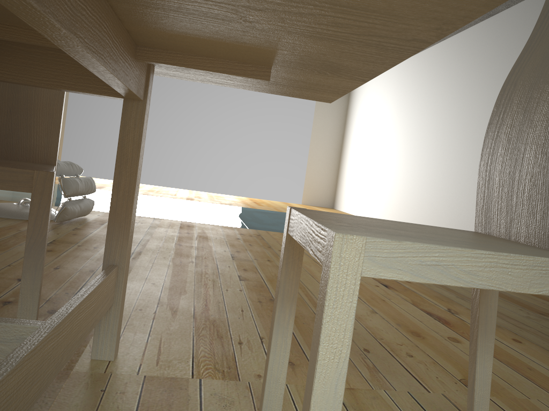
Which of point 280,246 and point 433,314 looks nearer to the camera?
point 433,314

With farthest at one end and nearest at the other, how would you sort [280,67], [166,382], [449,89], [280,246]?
[449,89] → [280,246] → [166,382] → [280,67]

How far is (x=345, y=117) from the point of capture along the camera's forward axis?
373 inches

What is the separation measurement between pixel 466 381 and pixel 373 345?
0.29 metres

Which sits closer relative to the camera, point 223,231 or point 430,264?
point 430,264

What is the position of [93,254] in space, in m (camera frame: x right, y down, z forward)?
(-0.87, 0.31, 2.29)

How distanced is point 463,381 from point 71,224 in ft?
8.46

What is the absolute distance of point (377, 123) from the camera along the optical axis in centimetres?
774

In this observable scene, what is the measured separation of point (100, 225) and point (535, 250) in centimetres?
298

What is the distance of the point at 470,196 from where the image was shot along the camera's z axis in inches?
193

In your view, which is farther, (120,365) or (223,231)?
(223,231)

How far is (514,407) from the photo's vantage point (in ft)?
3.92

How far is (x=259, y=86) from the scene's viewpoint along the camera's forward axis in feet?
4.03

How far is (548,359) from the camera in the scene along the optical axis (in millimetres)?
1628

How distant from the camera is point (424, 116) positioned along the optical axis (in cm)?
614

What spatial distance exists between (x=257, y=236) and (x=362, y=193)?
4548 mm

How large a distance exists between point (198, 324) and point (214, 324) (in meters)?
0.05

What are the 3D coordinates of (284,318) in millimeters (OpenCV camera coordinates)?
(20, 253, 940)

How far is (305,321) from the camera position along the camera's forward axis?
5.49 ft

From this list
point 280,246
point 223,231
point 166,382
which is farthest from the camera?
point 223,231

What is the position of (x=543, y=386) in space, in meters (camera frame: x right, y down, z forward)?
(0.78, 0.56, 1.37)

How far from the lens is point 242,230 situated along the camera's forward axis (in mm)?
3975

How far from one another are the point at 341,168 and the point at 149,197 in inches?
174
